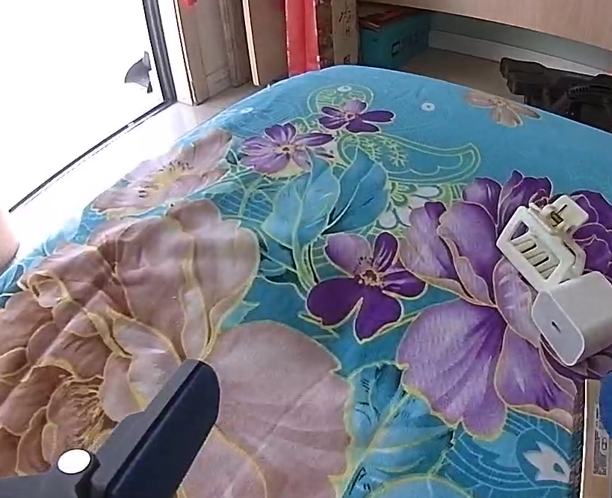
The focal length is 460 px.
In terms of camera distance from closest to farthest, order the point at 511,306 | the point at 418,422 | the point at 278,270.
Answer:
the point at 418,422 → the point at 511,306 → the point at 278,270

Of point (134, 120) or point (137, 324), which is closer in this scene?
point (137, 324)

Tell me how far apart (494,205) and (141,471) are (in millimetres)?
285

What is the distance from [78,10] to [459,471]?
65.64 inches

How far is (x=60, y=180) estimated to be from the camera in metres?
1.328

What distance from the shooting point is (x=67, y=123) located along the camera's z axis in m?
1.465

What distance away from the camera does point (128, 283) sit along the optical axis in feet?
0.897

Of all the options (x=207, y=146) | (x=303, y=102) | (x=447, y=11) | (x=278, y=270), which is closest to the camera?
(x=278, y=270)

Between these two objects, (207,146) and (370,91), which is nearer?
(207,146)

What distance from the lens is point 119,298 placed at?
26.6cm

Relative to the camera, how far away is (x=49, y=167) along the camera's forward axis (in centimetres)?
139.0

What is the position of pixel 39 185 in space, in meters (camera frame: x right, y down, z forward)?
(-0.899, -0.193, 1.330)

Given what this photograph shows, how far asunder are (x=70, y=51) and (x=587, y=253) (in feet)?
5.405

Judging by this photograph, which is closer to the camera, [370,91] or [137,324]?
[137,324]

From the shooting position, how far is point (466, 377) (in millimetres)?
213

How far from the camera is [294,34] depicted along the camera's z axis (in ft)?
4.208

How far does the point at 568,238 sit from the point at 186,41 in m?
1.380

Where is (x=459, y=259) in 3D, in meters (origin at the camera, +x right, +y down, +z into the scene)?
(0.092, 0.007, 0.266)

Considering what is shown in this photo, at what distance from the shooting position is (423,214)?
0.298 metres

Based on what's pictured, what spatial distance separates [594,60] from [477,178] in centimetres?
133.5

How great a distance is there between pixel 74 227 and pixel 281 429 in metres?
0.230

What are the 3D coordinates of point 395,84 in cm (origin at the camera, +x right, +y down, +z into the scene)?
(8.7, -16.7, 44.0)

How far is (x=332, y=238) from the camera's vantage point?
28.1 cm
